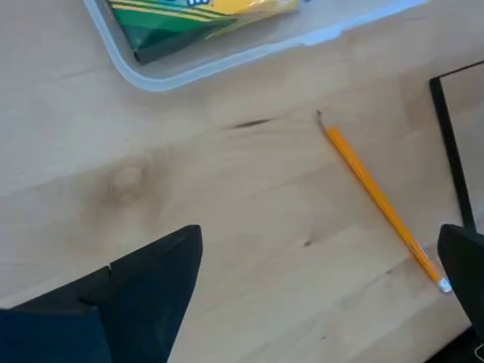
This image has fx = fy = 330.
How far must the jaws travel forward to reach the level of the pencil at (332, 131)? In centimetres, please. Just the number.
13.2
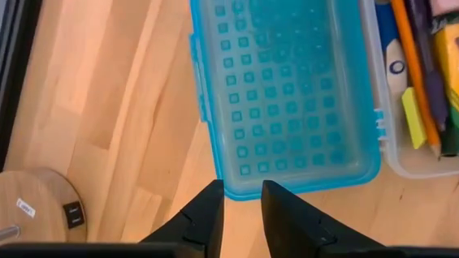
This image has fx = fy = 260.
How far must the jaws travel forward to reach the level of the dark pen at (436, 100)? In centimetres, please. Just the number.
10.2
